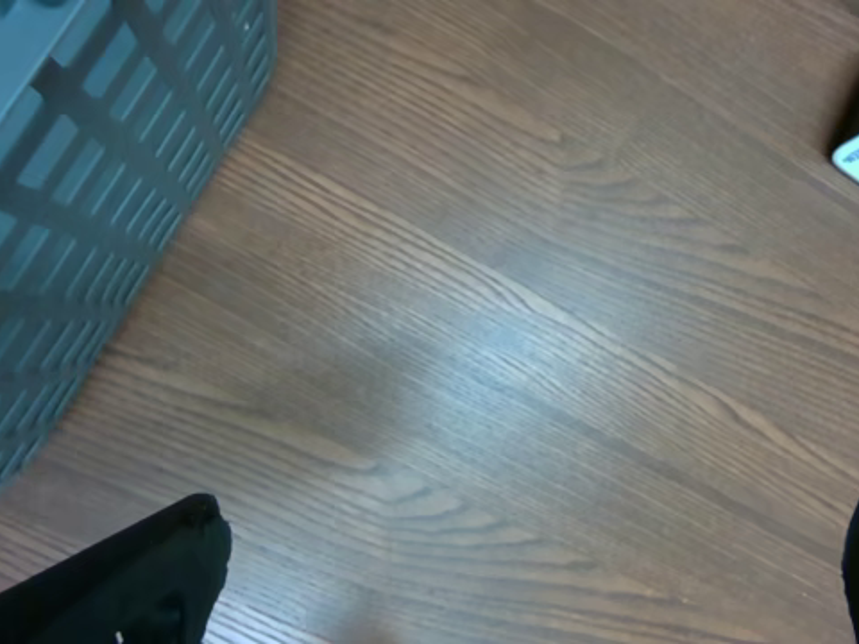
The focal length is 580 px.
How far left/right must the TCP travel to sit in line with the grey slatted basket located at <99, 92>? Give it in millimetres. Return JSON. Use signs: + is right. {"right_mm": -137}
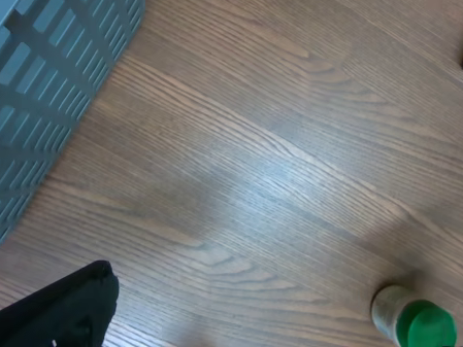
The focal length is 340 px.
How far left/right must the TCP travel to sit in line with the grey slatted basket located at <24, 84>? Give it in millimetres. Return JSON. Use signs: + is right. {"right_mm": -157}
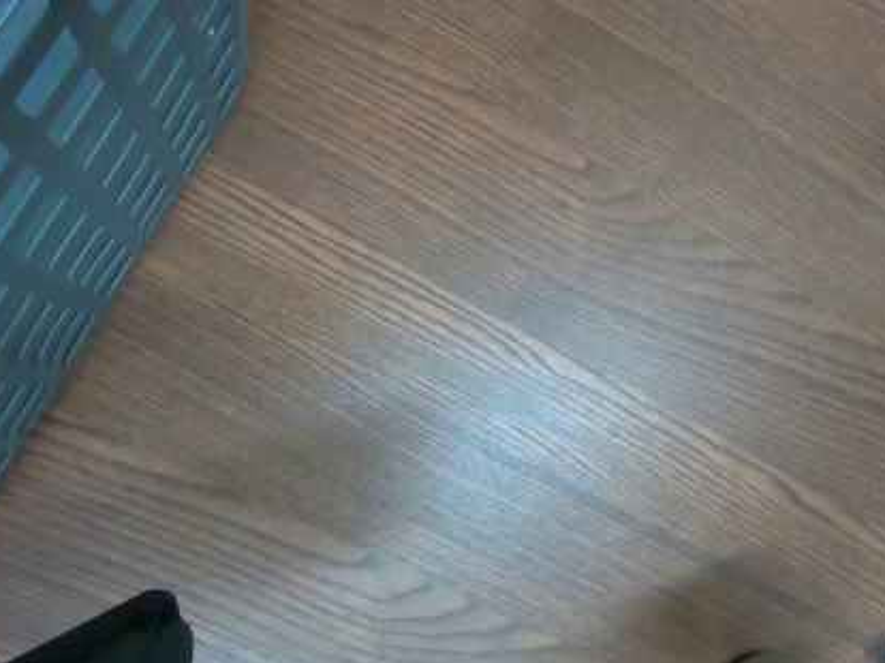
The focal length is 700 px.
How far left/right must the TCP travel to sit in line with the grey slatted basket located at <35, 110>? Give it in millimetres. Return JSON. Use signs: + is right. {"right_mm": -137}
